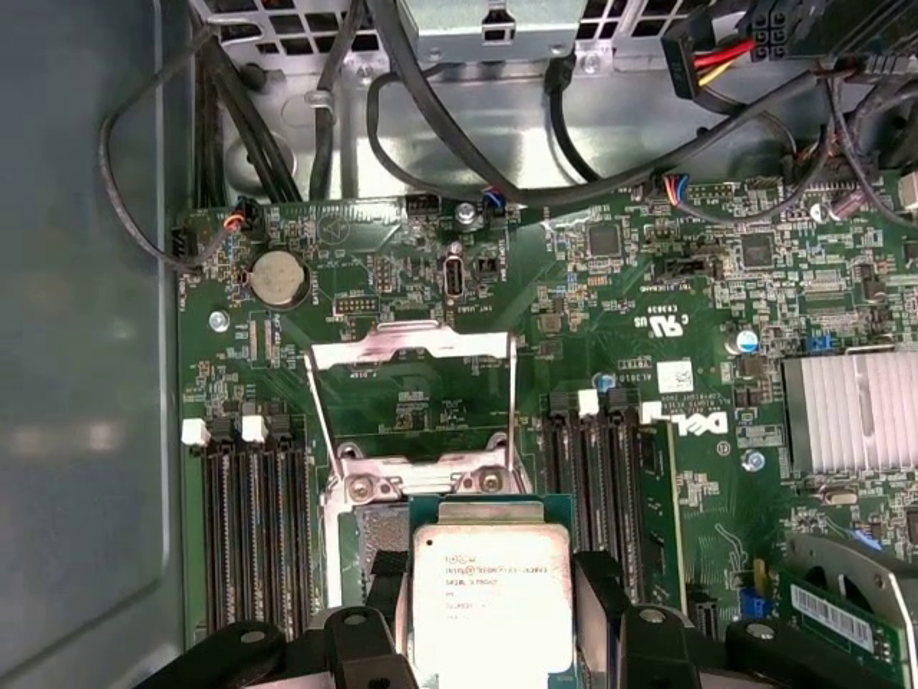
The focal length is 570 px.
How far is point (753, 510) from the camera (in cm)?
20.6
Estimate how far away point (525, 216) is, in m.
0.21
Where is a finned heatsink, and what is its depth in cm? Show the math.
Position in the image: (852, 409)
Opposite edges: (850, 355), (855, 471)
Apparent size = √((855 − 850)² + (471 − 355)²) = 116 px
Physical size ≈ 4.1 cm
Depth = focal length × physical size ÷ apparent size = 570 × 4.1 ÷ 116 = 20.1 cm
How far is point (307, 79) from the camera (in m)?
0.24
